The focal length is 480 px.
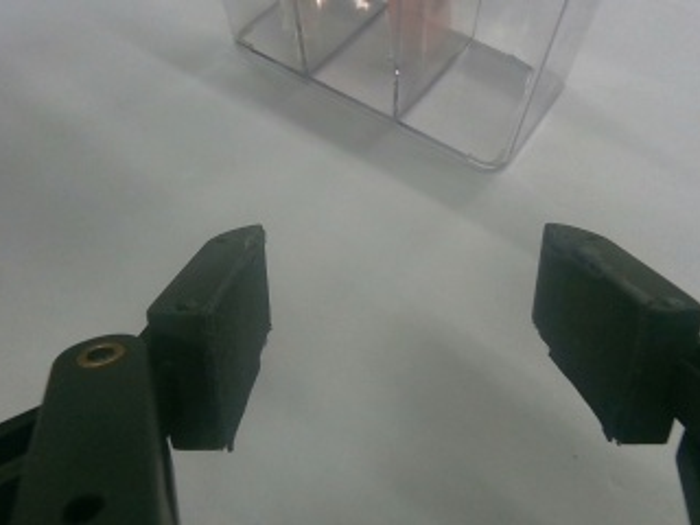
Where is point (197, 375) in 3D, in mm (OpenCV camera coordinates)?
(-22, 17, 71)

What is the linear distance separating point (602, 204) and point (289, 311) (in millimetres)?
108

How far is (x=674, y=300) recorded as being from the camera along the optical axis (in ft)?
0.225

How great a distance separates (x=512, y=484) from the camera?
4.56 inches

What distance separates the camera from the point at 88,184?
16.7 cm

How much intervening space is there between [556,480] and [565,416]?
0.016 meters

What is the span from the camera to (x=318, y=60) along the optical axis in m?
0.186

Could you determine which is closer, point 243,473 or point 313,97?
point 243,473

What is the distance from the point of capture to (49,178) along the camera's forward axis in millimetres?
169

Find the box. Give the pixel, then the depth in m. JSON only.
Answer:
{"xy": [421, 75], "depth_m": 0.170}

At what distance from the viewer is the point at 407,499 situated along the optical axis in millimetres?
115

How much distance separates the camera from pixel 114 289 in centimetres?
14.7

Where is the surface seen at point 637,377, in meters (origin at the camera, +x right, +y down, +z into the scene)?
(0.045, 0.018, 0.071)

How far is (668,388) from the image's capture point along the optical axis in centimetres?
7.1

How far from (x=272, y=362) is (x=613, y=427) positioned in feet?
0.284

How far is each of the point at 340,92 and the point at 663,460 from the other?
6.21 inches

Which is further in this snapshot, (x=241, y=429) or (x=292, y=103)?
(x=292, y=103)

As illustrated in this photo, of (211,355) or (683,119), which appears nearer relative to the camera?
(211,355)
